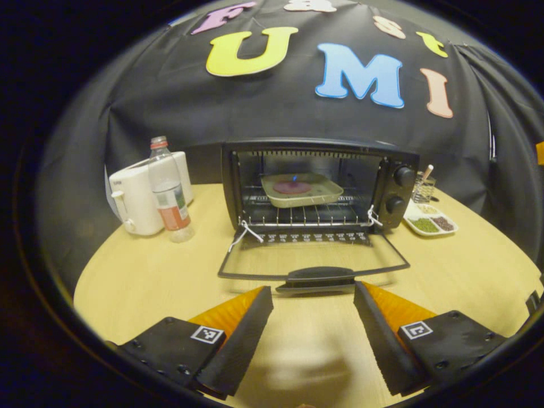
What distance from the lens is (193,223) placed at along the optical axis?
43.7 cm

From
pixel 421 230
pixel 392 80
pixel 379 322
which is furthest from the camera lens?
pixel 392 80

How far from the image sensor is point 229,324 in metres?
0.084

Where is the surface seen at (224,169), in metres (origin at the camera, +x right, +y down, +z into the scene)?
(-0.084, -0.067, 0.305)

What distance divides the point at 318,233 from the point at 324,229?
0.053ft

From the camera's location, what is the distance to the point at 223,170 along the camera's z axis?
0.306 m

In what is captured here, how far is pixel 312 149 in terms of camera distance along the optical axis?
0.268 metres

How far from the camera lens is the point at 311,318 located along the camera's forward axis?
19.0cm

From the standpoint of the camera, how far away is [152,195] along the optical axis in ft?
1.152

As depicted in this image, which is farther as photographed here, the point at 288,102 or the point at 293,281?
the point at 288,102

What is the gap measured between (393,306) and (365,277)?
0.604 feet

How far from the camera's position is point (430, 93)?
16.10 inches

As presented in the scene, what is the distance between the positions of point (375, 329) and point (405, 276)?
232mm

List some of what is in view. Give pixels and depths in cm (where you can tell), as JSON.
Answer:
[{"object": "electric oven", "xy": [318, 181]}, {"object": "white toaster", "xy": [136, 195]}, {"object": "small holder", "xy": [423, 190], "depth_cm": 42.0}, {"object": "wooden table", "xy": [159, 277]}, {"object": "food", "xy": [291, 186]}, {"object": "wire rack", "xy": [306, 213]}]

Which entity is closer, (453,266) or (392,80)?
(453,266)

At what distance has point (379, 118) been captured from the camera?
50.8cm

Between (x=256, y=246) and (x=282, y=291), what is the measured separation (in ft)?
0.443

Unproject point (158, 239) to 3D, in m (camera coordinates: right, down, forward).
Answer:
(-0.281, 0.094, 0.370)
